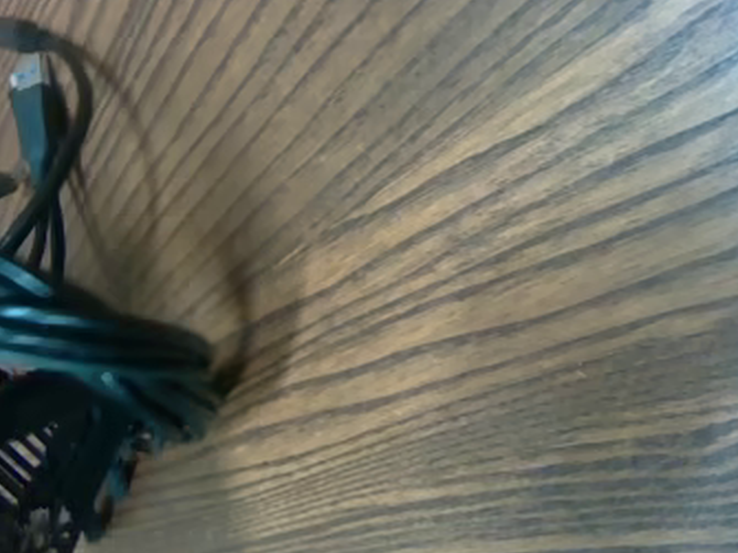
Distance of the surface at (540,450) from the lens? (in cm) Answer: 15.5 centimetres
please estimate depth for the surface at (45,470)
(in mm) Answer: 209 millimetres
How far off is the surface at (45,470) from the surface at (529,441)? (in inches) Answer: 5.5 inches
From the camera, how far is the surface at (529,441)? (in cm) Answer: 15.7 centimetres
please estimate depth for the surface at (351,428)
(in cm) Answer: 19.6 centimetres
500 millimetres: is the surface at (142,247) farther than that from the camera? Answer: no
